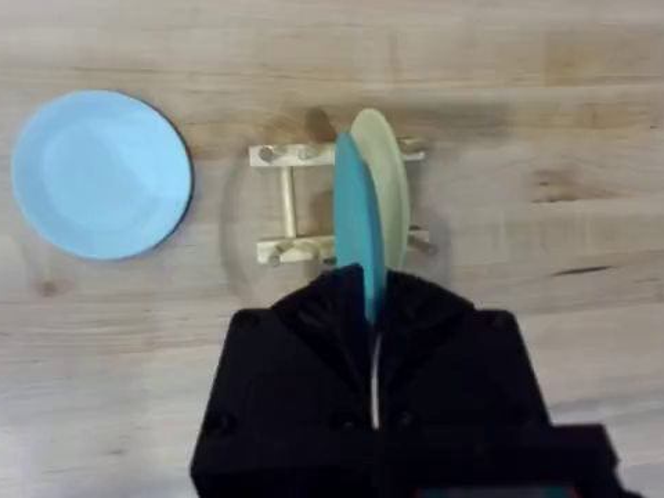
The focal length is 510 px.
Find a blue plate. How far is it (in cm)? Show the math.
Pixel: (103, 179)
Edges: (13, 174), (191, 174)
Size in the image = 191 - 13 = 178 px
Actual size ~ 11.6 cm
Depth = focal length * actual size / size in the image = 510 * 11.6 / 178 = 33.2 cm
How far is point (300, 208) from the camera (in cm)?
37.5
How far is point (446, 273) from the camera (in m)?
0.40
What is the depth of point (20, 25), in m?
0.34
